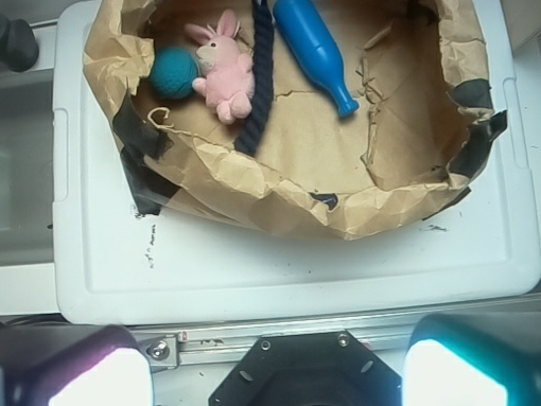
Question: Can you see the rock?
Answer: No

Question: How far is point x=57, y=184 to the ball at x=173, y=72 in meters? Tell me briefly.
Answer: Looks like 0.143 metres.

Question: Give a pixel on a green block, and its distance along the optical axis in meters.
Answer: I don't see any green block in this image.

Question: Compute the depth of point x=326, y=49 in camera coordinates. Measure in meters. Answer in a sentence.
Answer: Its depth is about 0.285 metres.

Question: How far from the camera would you say point x=5, y=262 is in meters? Tell me briefly.
Answer: Estimated at 0.307 metres.

Question: Find the depth of the bottle. Measure in meters. Answer in a sentence.
Answer: Its depth is about 0.285 metres.

Question: Give a pixel on the rabbit, and its distance along the optical axis in meters.
Answer: x=223, y=67, 0.273 metres

